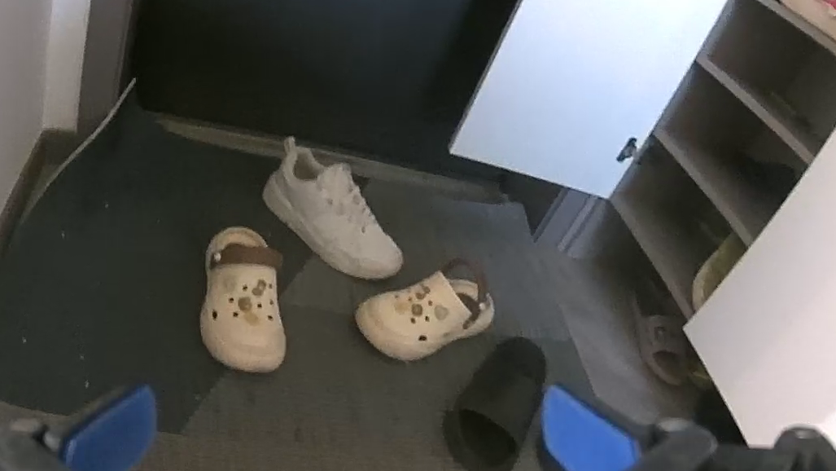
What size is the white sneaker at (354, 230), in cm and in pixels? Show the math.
Actual size ≈ 26.9 cm
Edges: (282, 163), (397, 271)
Size in the image = √((397 - 282)² + (271 - 163)²) = 158 px
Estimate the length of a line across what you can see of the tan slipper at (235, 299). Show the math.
Actual size ≈ 10.1 cm
Edges: (204, 299), (277, 299)
Size in the image = 277 - 204 = 73 px
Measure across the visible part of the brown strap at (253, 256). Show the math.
Actual size ≈ 9.9 cm
Edges: (213, 255), (283, 258)
Size in the image = √((283 - 213)² + (258 - 255)²) = 70 px
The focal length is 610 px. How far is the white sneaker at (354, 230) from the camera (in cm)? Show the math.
Distance = focal length · actual size / size in the image = 610 · 26.9 / 158 = 103.9 cm
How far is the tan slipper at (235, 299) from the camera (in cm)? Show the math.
Distance = focal length · actual size / size in the image = 610 · 10.1 / 73 = 84.4 cm
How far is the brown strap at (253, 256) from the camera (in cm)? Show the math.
Distance = focal length · actual size / size in the image = 610 · 9.9 / 70 = 86.3 cm
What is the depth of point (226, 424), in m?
0.726
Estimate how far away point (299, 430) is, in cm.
75.8
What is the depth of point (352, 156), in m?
1.294
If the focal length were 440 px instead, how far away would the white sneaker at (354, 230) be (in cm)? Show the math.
Distance = focal length · actual size / size in the image = 440 · 26.9 / 158 = 74.9 cm
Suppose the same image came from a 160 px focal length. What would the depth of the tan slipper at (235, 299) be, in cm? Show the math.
Distance = focal length · actual size / size in the image = 160 · 10.1 / 73 = 22.1 cm
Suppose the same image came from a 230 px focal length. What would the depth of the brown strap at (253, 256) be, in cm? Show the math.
Distance = focal length · actual size / size in the image = 230 · 9.9 / 70 = 32.5 cm
